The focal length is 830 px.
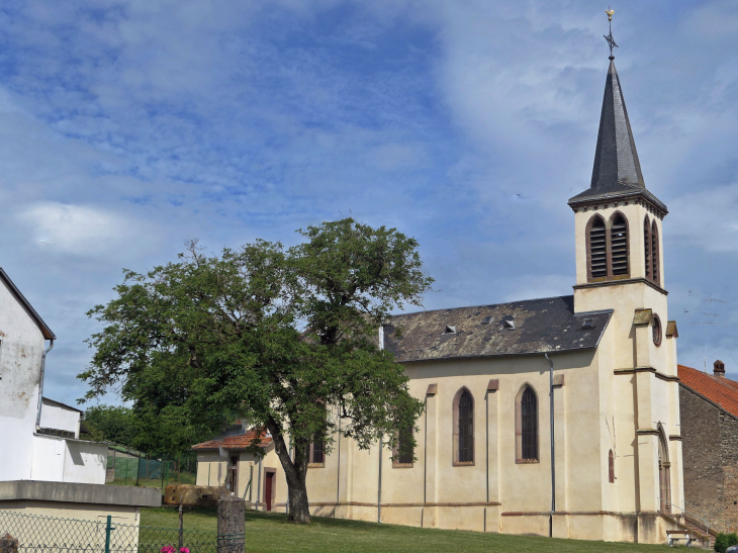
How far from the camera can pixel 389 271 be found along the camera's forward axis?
33.2 metres

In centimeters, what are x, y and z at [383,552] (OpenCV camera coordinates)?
(37, 697, 2105)

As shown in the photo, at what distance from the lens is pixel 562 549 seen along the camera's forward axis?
27.2 meters

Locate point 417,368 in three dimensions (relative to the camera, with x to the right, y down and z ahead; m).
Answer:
(2.50, 4.78, 43.28)

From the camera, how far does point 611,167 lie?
1725 inches

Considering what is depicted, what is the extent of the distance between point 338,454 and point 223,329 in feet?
45.6

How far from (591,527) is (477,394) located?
8.29 meters

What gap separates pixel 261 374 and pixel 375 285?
606cm

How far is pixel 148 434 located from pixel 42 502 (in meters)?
51.0

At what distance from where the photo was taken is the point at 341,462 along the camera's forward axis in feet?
141

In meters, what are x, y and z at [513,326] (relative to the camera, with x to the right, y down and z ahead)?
(7.29, 2.51, 42.16)

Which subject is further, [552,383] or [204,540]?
[552,383]

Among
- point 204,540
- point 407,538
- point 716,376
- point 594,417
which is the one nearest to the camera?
point 204,540

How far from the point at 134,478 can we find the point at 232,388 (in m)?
28.0

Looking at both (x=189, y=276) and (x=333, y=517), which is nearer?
(x=189, y=276)

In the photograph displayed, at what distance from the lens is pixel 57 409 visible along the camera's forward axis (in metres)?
28.8

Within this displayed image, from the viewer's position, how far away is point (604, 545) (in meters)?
31.9

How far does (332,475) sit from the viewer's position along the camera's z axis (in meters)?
43.0

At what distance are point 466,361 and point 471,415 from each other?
8.73 ft

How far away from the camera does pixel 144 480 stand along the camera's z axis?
5134 centimetres

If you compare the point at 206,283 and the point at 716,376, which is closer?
the point at 206,283

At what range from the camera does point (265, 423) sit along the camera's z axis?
31359 mm

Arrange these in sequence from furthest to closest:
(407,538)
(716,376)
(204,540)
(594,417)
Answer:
(716,376)
(594,417)
(407,538)
(204,540)
